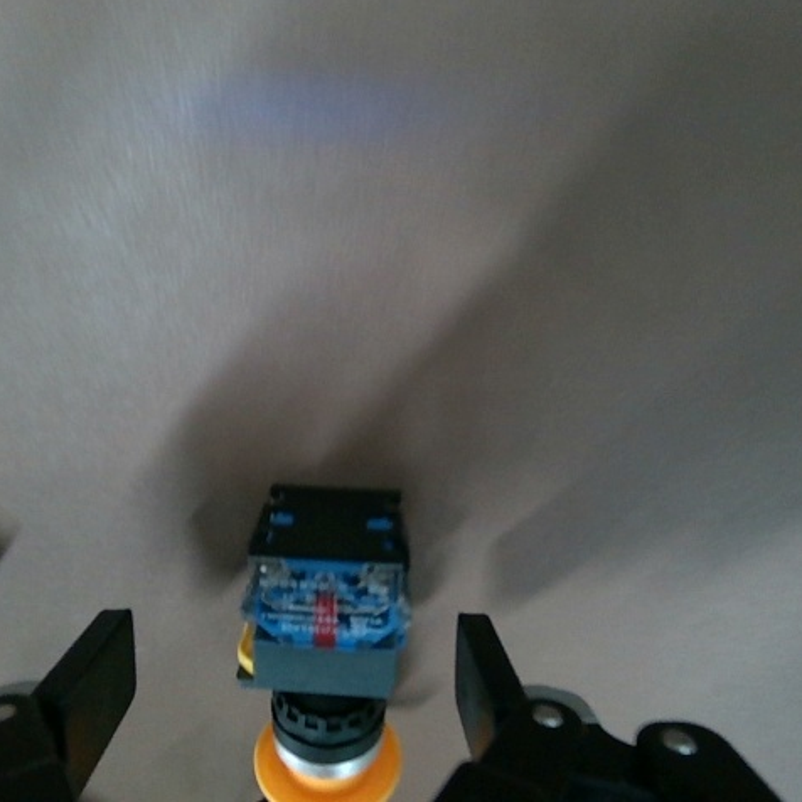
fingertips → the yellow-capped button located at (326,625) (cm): 2.5
